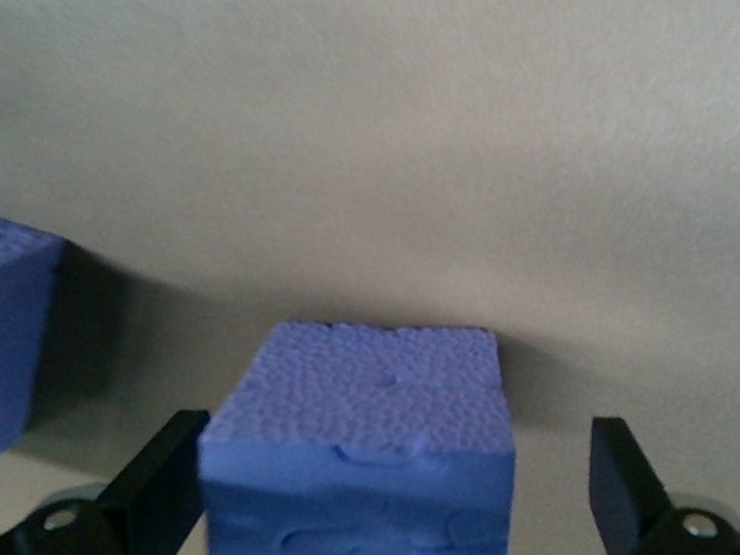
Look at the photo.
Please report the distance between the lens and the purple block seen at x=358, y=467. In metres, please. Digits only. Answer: 0.11
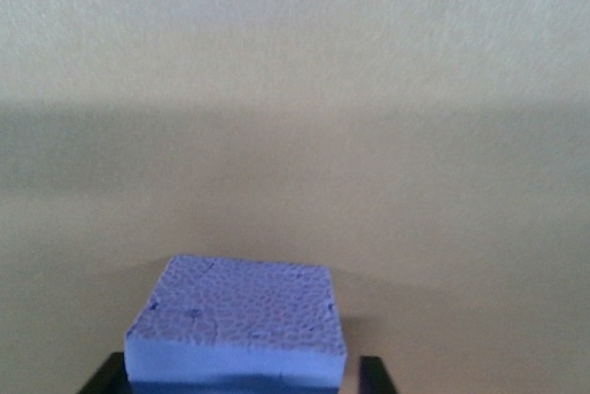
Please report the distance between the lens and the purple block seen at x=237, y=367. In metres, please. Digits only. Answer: 0.12
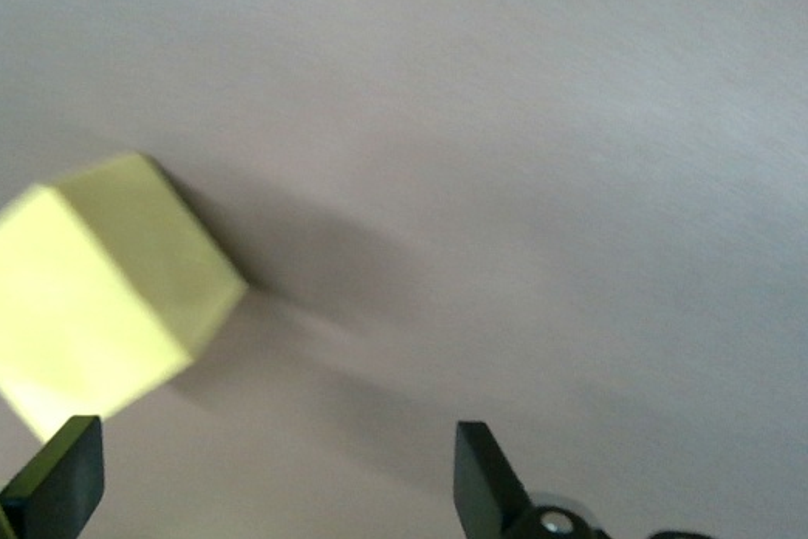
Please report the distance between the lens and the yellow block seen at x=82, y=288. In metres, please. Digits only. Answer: 0.17
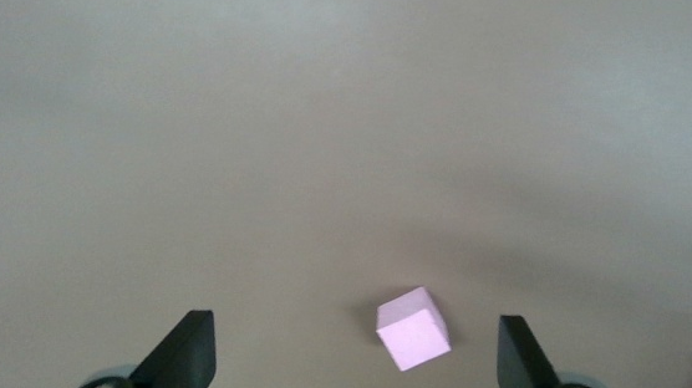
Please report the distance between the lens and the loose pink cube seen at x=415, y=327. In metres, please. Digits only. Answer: 0.55
